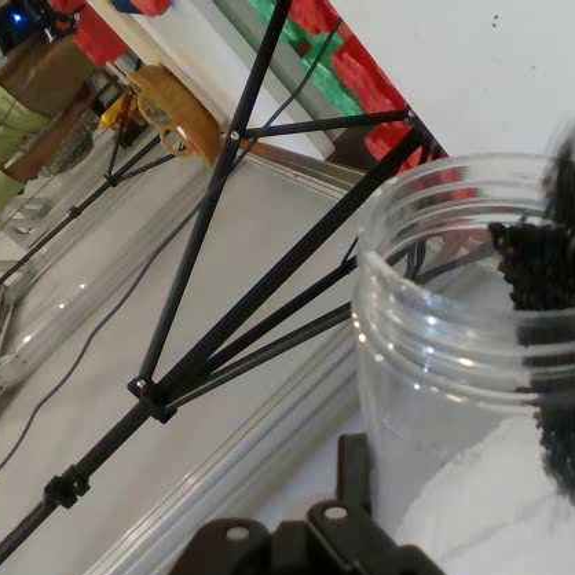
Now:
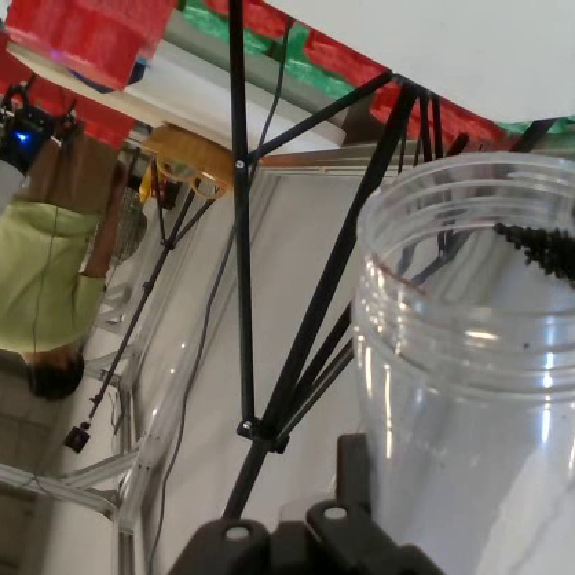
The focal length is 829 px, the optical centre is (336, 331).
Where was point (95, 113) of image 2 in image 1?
[91, 25]
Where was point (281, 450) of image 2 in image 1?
[164, 420]
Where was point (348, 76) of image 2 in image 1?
[362, 99]
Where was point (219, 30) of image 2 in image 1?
[258, 4]
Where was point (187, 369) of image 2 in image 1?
[79, 309]
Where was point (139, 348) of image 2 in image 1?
[37, 267]
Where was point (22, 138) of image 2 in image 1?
[17, 18]
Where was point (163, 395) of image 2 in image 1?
[43, 323]
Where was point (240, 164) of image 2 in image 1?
[234, 135]
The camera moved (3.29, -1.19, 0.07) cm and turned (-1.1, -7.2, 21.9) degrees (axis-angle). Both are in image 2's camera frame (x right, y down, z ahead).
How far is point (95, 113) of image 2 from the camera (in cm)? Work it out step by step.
Same point in image 1: (91, 25)
Lens distortion: small
Corrected for the turn = (91, 25) rotated by (1.1, 7.2, -21.9) degrees = (102, 110)
Shift in x = 102 − 95 = 7 px, too small to triangulate
Depth ≈ 275.5 cm
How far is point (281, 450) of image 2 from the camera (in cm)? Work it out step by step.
Same point in image 1: (164, 420)
Lens distortion: small
Corrected for the turn = (164, 420) rotated by (1.1, 7.2, -21.9) degrees = (310, 440)
Shift in x = 310 − 281 = 29 px
Pixels from centre = 310 − 336 = -26 px
Depth = (focal length × move right − pixels from centre × move ahead) / shift = (829 × 3.29 − (-26) × 0.07) / 29 = (2727.41 − (-1.82)) / 29 = 2729.23 / 29 = 94.1 cm
